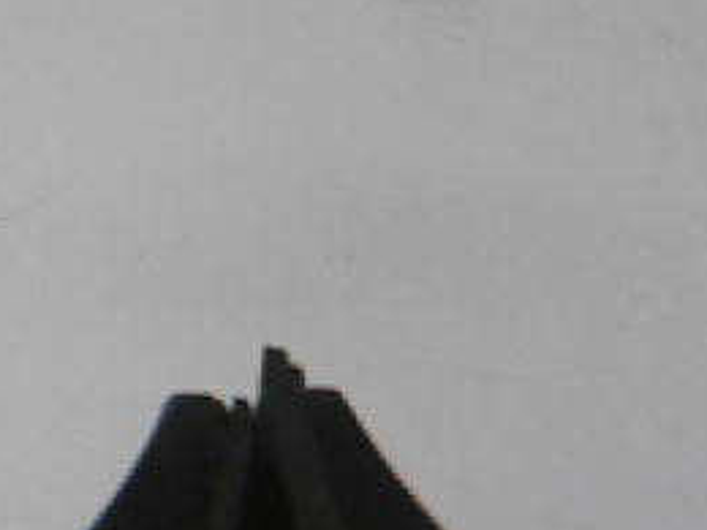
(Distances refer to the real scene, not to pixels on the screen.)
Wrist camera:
I'm wondering how far the point at [599, 25] is from the point at [648, 487]. Answer: 18.1 centimetres.
I'm wondering how far the point at [575, 1] is from the point at [509, 232]. Answer: 11.3 centimetres.
I'm wondering how far the point at [637, 161] is from the point at [512, 55]. Answer: 5.8 centimetres.
Determine whether the point at [648, 487] is positioned farther from the camera than the point at [637, 161]. (yes/no) Answer: No.
Could you estimate how far the point at [28, 123] is from the camera? Answer: 41.5 centimetres.
Tell me how far into the scene the point at [512, 55] sits, measured from the camera. Answer: 46.9 centimetres.
